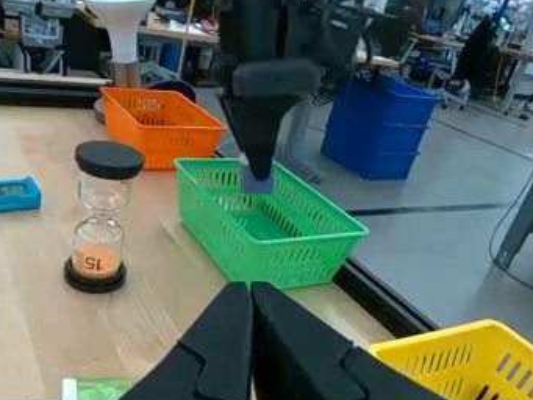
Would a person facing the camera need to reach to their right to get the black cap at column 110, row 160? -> Yes.
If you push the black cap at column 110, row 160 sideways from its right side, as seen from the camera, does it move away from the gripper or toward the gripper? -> Away from the gripper.
